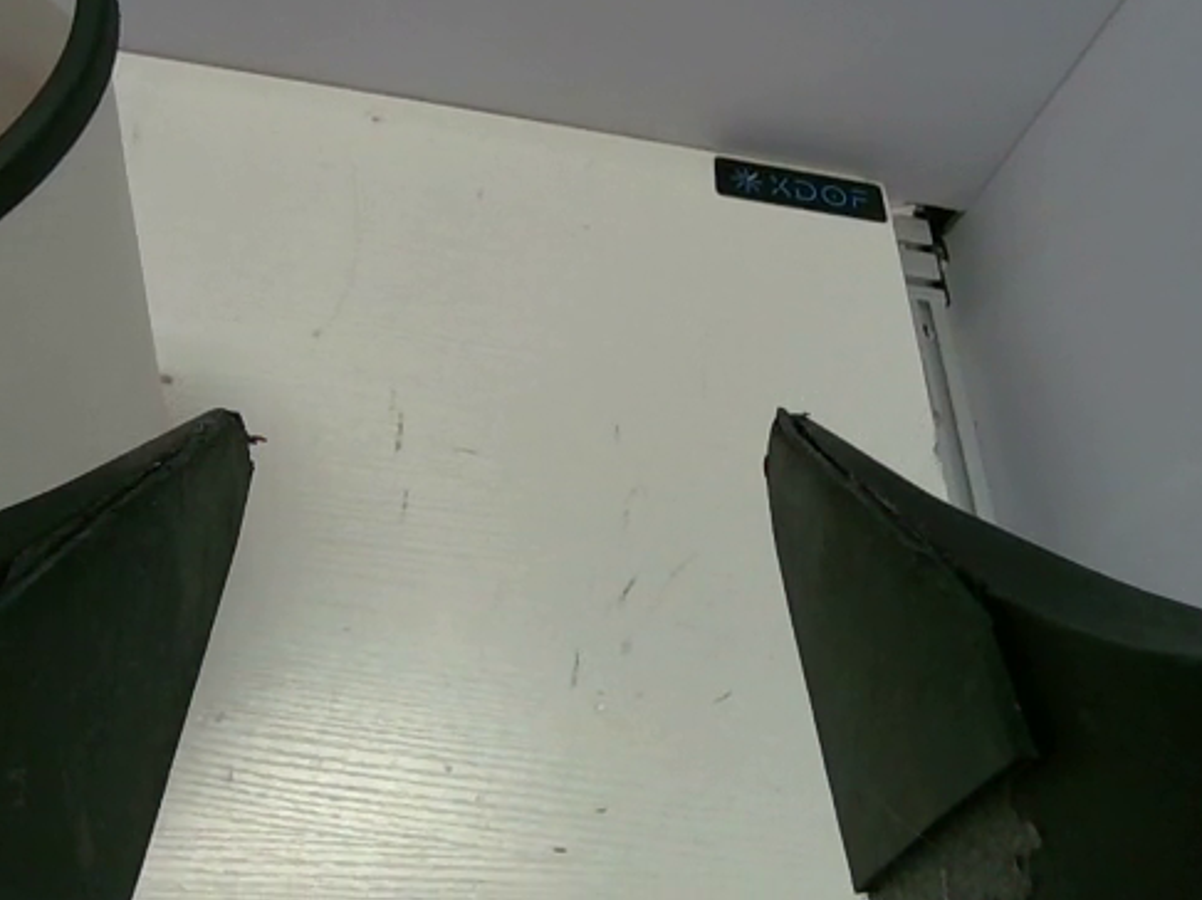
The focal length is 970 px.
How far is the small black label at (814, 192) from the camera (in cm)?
61.8
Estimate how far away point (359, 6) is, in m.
0.537
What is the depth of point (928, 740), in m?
0.089
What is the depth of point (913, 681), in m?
0.093
